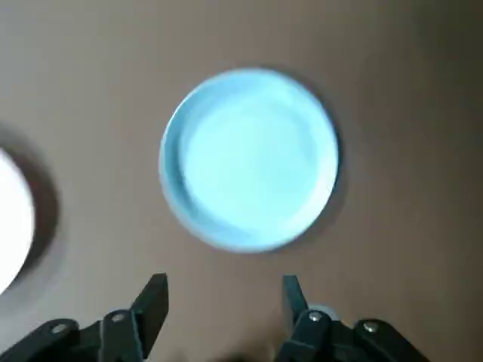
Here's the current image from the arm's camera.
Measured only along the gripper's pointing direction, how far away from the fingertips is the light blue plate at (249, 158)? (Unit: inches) 6.8 inches.
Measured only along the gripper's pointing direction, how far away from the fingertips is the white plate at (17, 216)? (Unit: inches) 5.2 inches.
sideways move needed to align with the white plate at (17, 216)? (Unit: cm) Left by 21.5 centimetres.
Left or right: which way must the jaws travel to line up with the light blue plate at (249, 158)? Right.
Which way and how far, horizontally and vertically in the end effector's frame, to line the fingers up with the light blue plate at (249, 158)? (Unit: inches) Right by 0.6 inches, then up by 2.4 inches.
